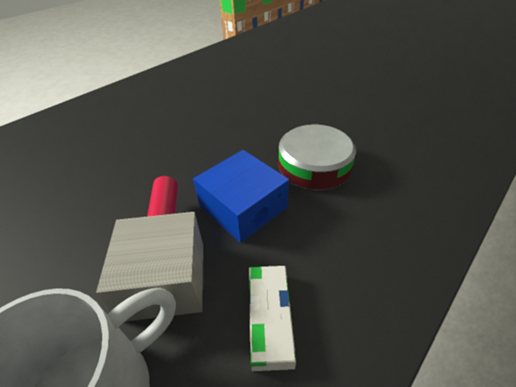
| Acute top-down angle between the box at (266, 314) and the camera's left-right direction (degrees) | 88 degrees |
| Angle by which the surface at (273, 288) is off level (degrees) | 0 degrees |
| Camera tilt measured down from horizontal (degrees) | 45 degrees |
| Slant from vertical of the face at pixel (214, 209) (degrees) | 0 degrees |
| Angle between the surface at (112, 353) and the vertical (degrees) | 0 degrees |
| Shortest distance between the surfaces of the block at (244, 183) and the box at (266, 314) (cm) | 3.8 cm |
